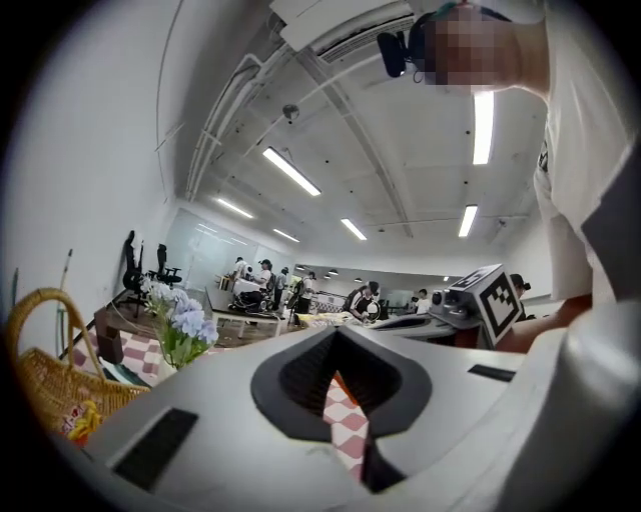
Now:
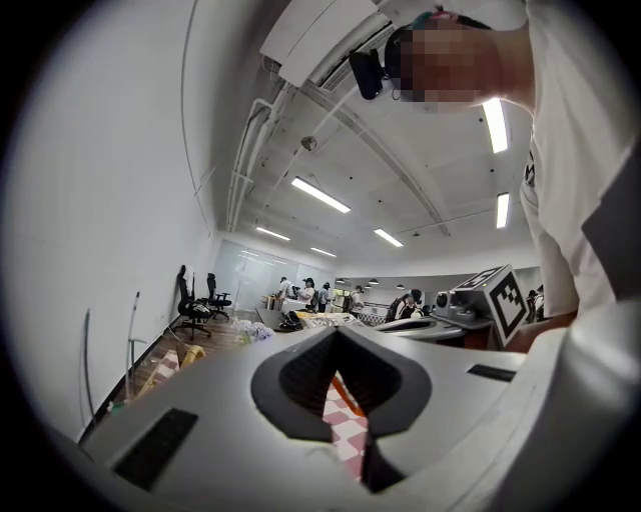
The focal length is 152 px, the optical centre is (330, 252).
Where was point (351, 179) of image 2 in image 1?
[326, 163]
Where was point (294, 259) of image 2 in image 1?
[255, 239]
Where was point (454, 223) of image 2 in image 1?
[418, 226]
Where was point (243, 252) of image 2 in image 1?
[200, 225]
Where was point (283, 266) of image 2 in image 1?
[242, 246]
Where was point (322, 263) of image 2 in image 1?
[283, 247]
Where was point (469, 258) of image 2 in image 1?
[427, 260]
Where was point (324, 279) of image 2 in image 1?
[283, 264]
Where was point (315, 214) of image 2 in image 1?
[284, 194]
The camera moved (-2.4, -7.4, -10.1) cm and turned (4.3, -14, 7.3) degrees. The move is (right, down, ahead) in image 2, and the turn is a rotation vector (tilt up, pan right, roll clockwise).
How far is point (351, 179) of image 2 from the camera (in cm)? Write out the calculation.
Match in image 1: (326, 163)
Lens distortion: too large to triangulate
Estimated depth ≈ 297.8 cm
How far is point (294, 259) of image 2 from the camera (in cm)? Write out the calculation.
Match in image 1: (255, 239)
Lens distortion: small
With the camera's turn undone = (255, 239) rotated by (-4.3, 14, -7.3) degrees = (297, 258)
Parallax in x = 297 − 294 = 3 px, too small to triangulate
Estimated depth ≈ 546.2 cm
